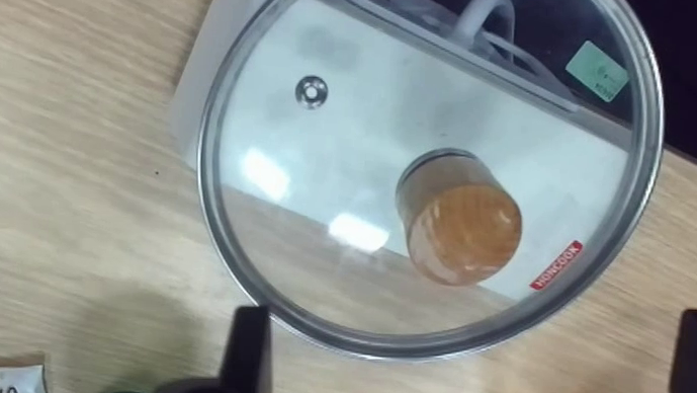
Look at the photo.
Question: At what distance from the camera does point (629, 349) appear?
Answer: Measured from the camera, point (629, 349) is 42.3 cm away.

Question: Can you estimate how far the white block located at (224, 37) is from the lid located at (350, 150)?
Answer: The actual distance between the lid located at (350, 150) and the white block located at (224, 37) is close to 6.2 cm.

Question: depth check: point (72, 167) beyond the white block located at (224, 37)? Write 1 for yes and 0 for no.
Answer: 1

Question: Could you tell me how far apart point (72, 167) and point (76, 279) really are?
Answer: Point (72, 167) and point (76, 279) sit about 6.0 cm from each other.

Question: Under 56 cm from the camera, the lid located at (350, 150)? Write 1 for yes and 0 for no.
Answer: 1

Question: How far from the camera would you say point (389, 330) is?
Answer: From the viewpoint of this photo, point (389, 330) is 39.8 cm away.

